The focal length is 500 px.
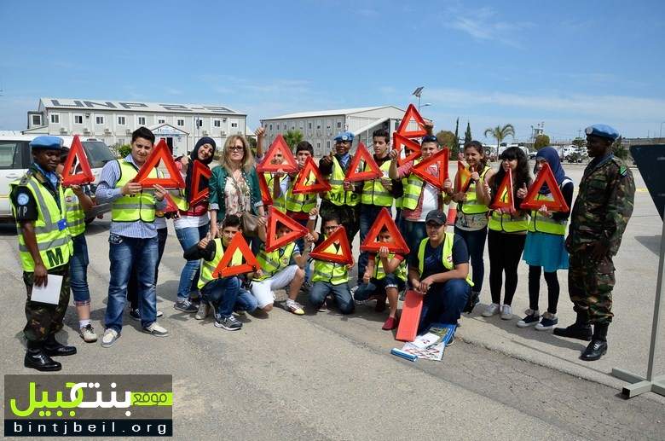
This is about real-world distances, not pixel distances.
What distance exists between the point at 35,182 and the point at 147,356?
1810 mm

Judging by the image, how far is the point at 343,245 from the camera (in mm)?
5961

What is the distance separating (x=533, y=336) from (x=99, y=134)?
7223cm

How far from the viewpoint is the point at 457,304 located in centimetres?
516

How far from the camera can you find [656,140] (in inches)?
1966

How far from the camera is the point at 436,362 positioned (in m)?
4.60

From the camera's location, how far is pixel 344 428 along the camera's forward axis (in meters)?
3.39

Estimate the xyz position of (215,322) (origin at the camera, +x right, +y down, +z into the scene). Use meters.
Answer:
(-1.32, 1.14, 5.60)

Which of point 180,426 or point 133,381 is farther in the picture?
point 133,381

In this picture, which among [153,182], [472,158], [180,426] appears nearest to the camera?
[180,426]

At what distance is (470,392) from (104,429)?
108 inches

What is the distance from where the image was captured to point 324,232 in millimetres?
6473

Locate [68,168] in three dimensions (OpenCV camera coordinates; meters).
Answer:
(-2.58, -0.51, 4.86)

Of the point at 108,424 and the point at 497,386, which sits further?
the point at 497,386

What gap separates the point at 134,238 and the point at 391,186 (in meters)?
3.14

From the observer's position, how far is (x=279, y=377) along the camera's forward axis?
13.7 ft

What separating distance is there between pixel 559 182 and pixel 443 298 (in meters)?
1.92

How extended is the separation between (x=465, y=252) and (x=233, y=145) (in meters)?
2.84

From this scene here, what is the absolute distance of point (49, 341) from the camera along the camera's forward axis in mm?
4555

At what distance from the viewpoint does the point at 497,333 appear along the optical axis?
544 centimetres

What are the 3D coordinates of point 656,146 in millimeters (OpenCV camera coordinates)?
(2821, -647, 4324)

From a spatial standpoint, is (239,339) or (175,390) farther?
(239,339)

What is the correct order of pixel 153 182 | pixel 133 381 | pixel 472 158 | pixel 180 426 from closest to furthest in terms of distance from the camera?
pixel 180 426
pixel 133 381
pixel 153 182
pixel 472 158
